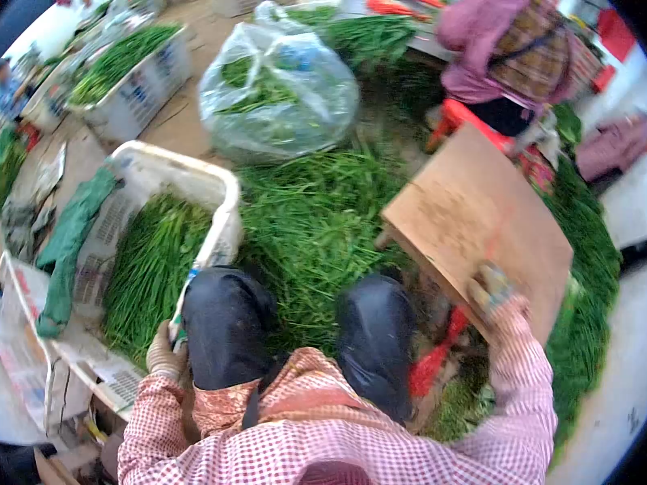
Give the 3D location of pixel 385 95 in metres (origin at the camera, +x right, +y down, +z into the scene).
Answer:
(0.313, -0.721, 1.040)

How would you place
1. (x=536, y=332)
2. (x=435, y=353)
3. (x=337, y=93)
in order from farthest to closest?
(x=435, y=353)
(x=337, y=93)
(x=536, y=332)

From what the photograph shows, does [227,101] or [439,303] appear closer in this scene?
[227,101]

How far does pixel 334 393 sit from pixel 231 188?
45.4cm

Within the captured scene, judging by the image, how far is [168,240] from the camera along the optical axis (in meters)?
0.700

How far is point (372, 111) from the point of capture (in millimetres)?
1040

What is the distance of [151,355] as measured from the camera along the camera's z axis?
1.243 ft

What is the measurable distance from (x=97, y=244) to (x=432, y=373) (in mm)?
1230

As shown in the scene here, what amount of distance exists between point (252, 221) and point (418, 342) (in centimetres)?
73.0

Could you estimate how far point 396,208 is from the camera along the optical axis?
478 millimetres

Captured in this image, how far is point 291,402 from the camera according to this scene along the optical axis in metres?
0.316

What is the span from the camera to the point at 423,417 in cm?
69.7

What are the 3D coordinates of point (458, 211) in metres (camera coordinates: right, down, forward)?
(0.308, -0.069, 0.502)

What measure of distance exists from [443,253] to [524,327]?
23.1cm

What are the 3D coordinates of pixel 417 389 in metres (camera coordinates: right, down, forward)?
(0.349, 0.537, 0.748)

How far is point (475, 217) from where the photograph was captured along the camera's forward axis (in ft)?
1.664

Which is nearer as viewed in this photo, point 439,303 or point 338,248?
point 338,248

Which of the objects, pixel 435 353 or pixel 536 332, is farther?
pixel 435 353

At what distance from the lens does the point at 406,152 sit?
1012 mm

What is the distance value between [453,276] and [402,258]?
0.409m

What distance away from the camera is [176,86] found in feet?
3.230

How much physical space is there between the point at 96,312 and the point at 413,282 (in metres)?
1.150

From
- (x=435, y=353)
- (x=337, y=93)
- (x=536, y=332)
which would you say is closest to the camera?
(x=536, y=332)
